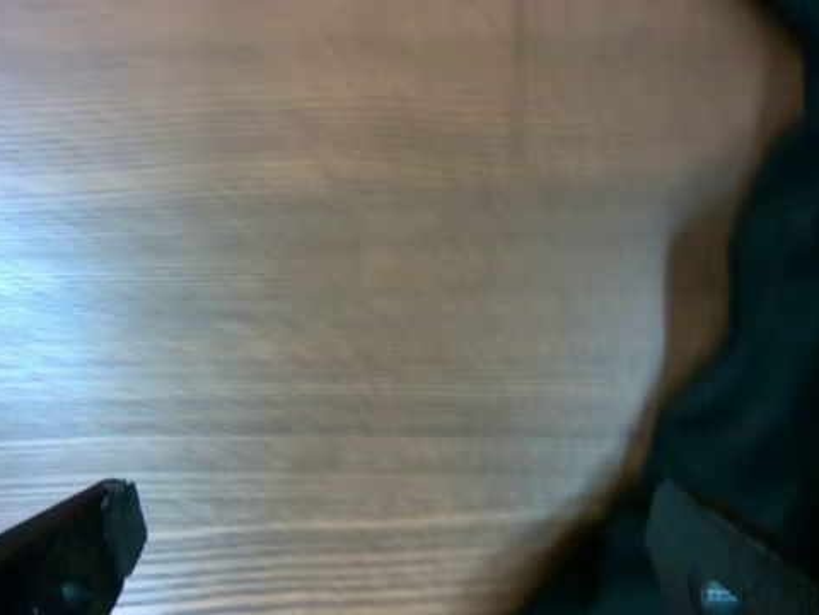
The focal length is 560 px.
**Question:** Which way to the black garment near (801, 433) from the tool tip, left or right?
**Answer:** Pretty sure it's right.

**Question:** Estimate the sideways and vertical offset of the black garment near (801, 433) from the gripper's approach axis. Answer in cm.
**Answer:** You'd move 14.6 centimetres to the right and 5.3 centimetres down.

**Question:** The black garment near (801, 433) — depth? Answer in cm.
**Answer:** About 19.8 centimetres.

